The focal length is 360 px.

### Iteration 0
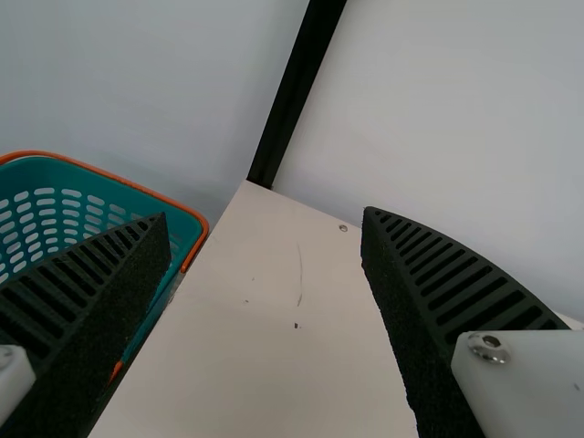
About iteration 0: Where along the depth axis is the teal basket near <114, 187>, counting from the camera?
around 49.4 cm

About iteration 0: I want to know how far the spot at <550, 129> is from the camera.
around 48.1 cm


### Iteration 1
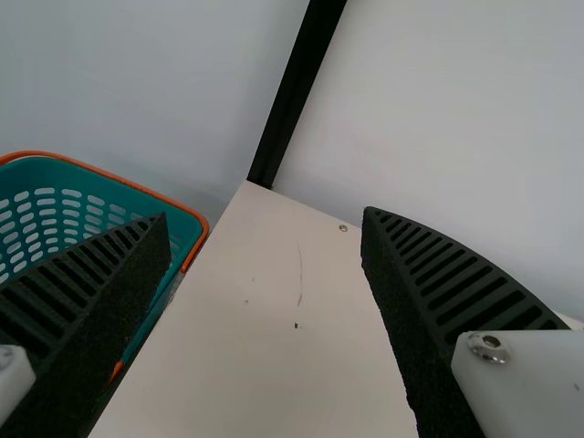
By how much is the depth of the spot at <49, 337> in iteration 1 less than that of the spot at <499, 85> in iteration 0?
38.5 cm

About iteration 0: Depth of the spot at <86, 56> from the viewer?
around 53.1 cm

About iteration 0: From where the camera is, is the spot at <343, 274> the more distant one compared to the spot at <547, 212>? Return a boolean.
false

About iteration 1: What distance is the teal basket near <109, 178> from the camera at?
around 49.0 cm

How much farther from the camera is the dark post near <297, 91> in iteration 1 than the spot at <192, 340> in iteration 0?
14.2 cm

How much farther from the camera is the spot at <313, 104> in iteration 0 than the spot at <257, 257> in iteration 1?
8.5 cm

